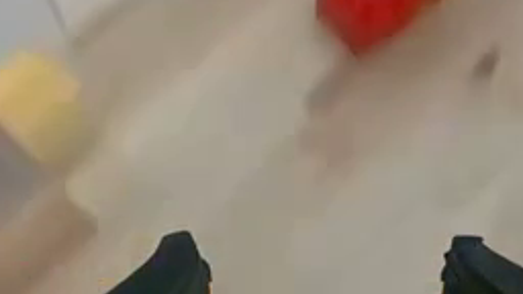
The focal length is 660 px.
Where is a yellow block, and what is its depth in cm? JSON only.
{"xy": [27, 94], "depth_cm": 25.0}
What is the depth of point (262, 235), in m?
0.262
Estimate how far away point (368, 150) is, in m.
0.275
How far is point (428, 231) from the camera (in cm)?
26.1
